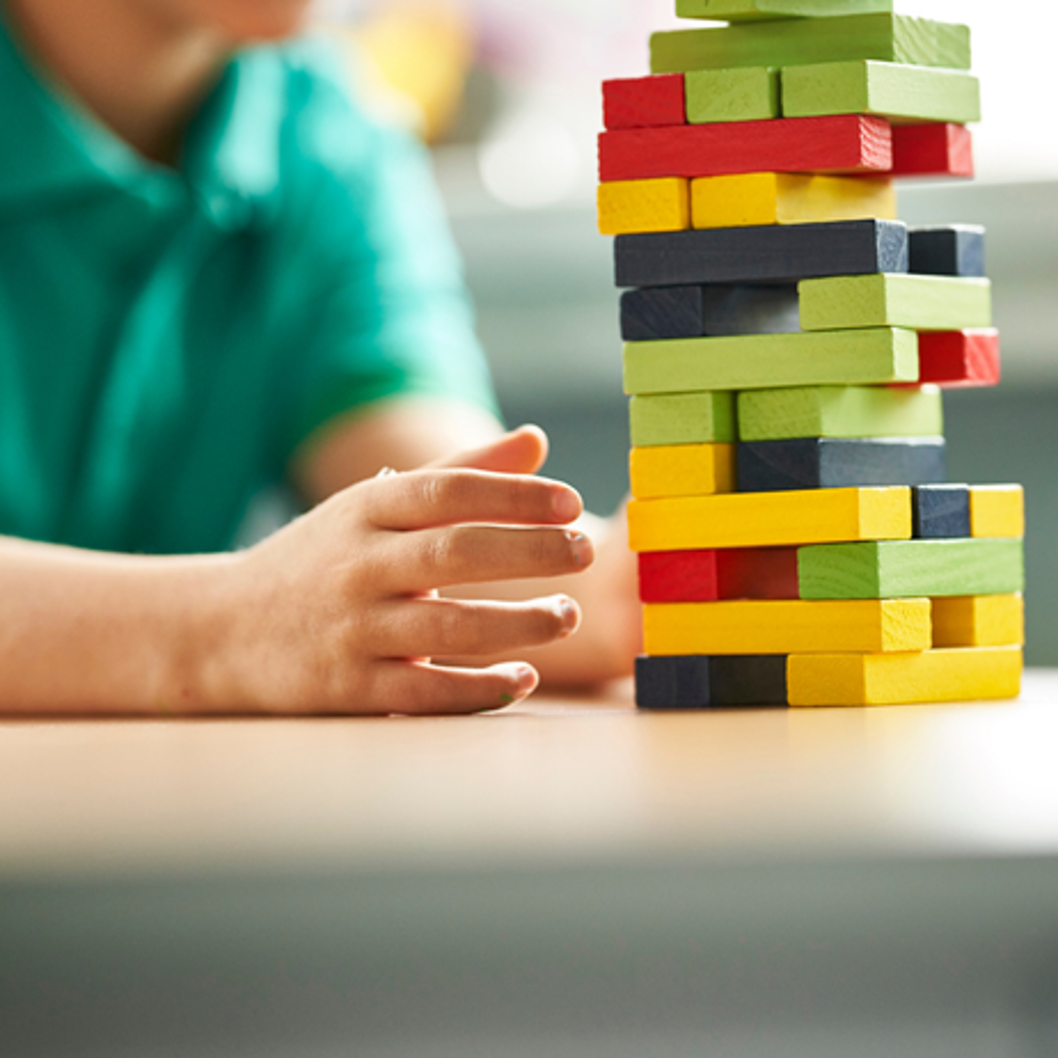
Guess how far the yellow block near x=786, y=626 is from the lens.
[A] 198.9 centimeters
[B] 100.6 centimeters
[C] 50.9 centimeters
C
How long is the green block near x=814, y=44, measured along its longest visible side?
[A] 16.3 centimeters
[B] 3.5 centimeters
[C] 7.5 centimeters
C
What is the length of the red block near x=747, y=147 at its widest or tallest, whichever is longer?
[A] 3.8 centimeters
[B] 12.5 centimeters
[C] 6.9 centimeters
C
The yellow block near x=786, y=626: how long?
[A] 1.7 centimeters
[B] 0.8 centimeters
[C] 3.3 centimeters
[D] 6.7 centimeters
D
